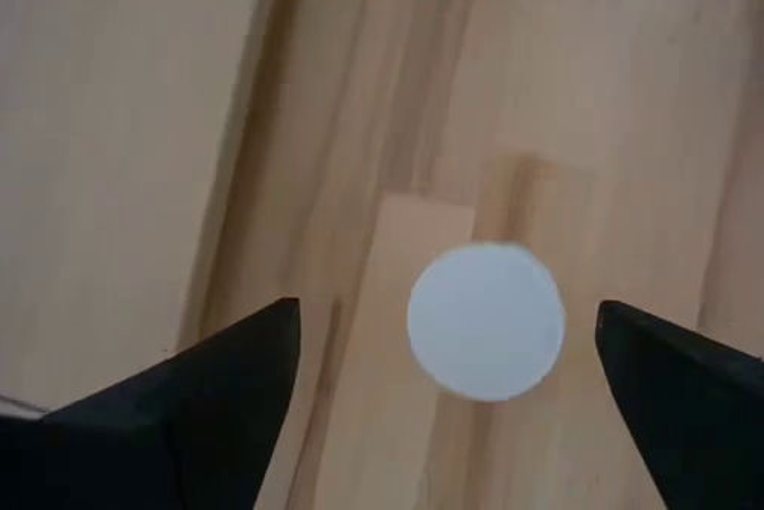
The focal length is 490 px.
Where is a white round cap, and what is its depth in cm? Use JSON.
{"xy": [487, 317], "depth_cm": 14.0}
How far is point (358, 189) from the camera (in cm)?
21.9
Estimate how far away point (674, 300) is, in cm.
19.4
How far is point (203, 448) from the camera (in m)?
0.065
